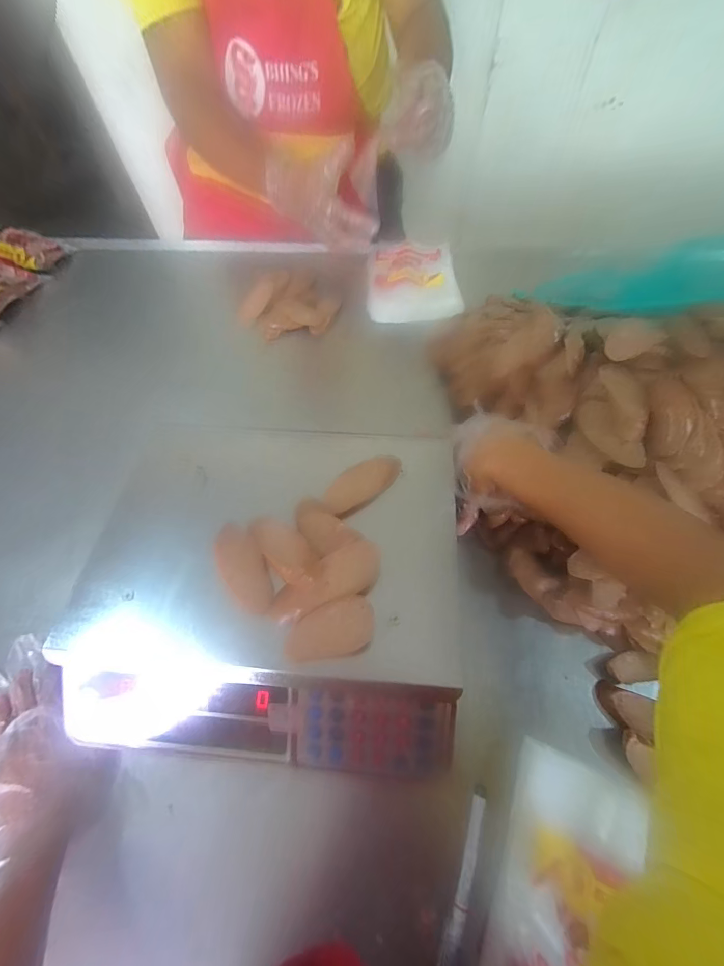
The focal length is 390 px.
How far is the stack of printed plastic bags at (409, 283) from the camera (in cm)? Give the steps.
Edge pixels: (366, 297), (462, 297)
Actual size parallel to the image plane ~ 17.8 cm
Size in pixels = 462 - 366 = 96 px
Distance = focal length * actual size / size in pixels = 390 * 17.8 / 96 = 72.3 cm
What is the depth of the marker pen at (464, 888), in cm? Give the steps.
Edge pixels: (483, 791), (446, 965)
Actual size parallel to the image plane ~ 15.3 cm
Size in pixels = sqrt((483 - 446)**2 + (965 - 791)**2) = 178 px
Distance = focal length * actual size / size in pixels = 390 * 15.3 / 178 = 33.5 cm
